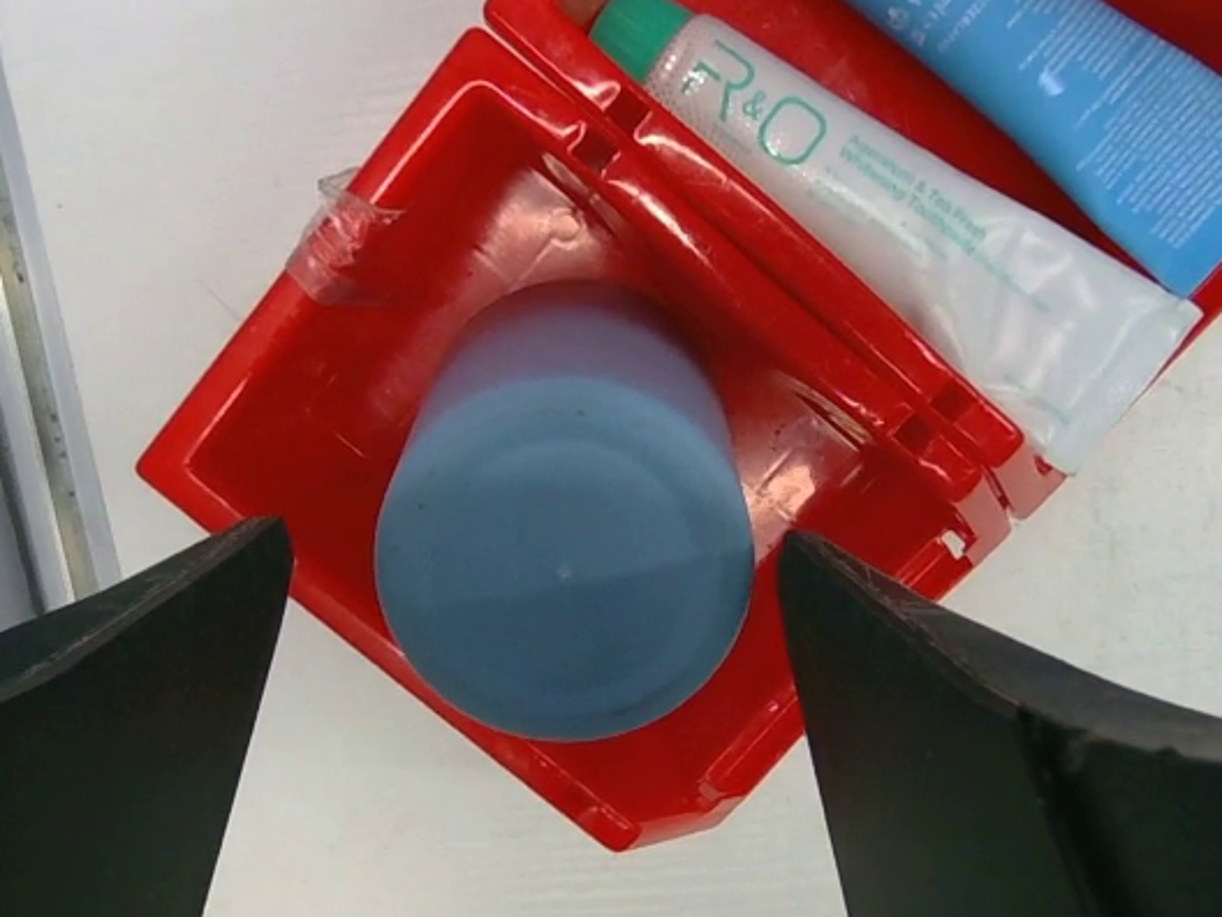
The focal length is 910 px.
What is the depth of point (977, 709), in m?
0.079
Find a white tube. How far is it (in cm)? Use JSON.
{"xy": [1056, 329], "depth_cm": 21.0}
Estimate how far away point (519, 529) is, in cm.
13.9
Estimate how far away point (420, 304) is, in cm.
24.7
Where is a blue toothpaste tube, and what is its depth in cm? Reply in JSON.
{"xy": [1162, 149], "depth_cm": 20.7}
